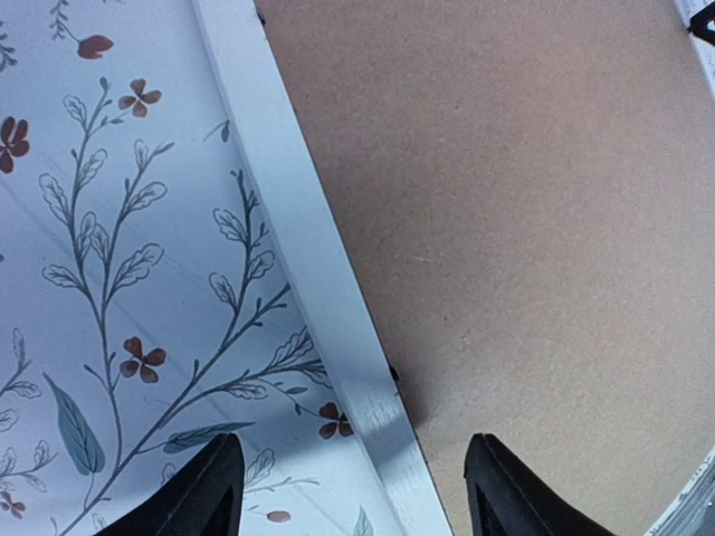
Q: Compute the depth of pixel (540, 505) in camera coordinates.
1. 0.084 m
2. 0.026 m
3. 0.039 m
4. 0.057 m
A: 4
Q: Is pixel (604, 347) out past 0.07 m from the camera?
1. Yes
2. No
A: 1
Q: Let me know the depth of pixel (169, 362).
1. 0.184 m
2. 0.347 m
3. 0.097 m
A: 3
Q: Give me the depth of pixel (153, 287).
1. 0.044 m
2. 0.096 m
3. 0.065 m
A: 2
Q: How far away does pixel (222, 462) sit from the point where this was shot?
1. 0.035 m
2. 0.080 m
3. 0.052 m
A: 2
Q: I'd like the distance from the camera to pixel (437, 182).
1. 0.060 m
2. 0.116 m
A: 2
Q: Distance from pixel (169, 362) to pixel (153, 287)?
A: 0.022 m
